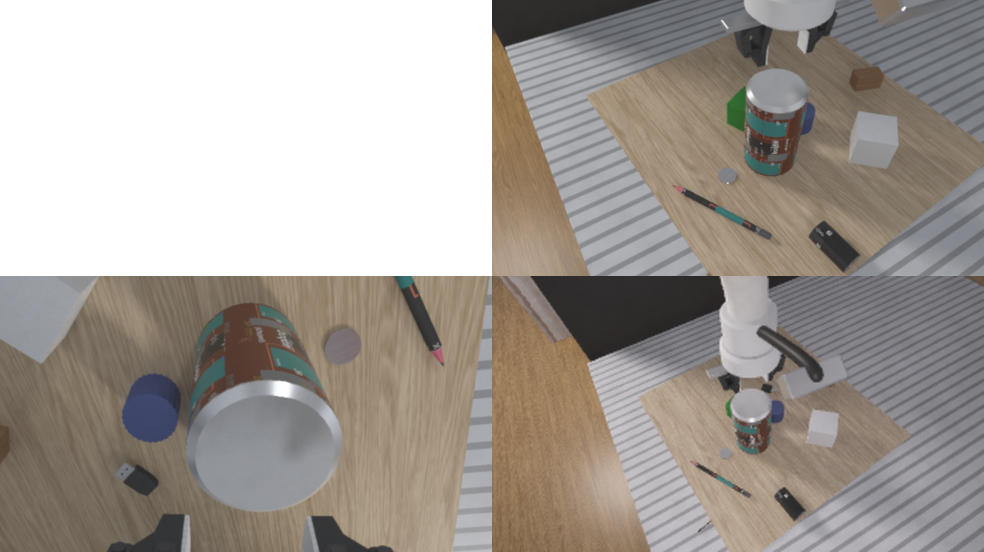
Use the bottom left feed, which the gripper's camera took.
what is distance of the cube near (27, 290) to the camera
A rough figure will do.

221 millimetres

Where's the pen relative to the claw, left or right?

right

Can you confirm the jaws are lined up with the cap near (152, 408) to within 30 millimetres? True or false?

false

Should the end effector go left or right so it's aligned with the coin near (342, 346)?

right

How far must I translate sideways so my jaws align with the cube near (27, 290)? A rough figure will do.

108 millimetres to the left

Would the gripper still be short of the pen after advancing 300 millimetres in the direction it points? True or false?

false

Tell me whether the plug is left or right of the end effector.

left

